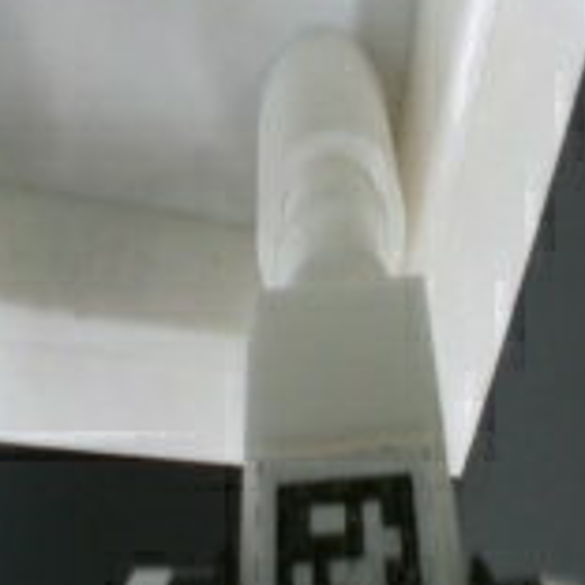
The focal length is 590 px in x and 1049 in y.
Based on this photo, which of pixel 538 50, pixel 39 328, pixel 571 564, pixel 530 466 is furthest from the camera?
pixel 571 564

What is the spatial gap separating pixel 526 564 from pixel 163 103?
17.2 centimetres

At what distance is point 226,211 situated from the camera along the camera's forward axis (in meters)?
0.16

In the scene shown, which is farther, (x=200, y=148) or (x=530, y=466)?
(x=530, y=466)

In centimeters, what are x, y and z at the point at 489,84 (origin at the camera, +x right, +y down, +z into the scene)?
(4.0, -2.4, 11.8)

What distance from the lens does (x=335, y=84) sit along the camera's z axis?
0.13 meters

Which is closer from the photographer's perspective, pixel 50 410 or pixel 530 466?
pixel 50 410

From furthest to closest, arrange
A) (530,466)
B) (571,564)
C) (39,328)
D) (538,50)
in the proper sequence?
(571,564) → (530,466) → (39,328) → (538,50)

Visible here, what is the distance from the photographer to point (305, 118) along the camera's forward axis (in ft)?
0.41

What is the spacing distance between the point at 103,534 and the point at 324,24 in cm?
13.4

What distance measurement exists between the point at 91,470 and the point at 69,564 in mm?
33

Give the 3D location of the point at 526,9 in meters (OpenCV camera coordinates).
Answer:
(0.045, -0.030, 0.112)

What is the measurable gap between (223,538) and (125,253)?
0.289 ft

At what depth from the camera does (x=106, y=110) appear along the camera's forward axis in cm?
14.7

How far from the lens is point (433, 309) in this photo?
0.460 ft

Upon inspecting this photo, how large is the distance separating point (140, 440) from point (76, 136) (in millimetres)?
45

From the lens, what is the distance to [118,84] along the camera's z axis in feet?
0.47

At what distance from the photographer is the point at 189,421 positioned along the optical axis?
0.499 ft

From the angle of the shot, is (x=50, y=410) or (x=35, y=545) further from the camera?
(x=35, y=545)

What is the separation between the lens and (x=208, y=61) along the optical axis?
142 mm

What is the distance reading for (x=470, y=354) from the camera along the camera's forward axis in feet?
0.48

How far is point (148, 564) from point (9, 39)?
121 millimetres

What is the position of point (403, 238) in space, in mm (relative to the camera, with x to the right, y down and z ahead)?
(25, -7, 130)
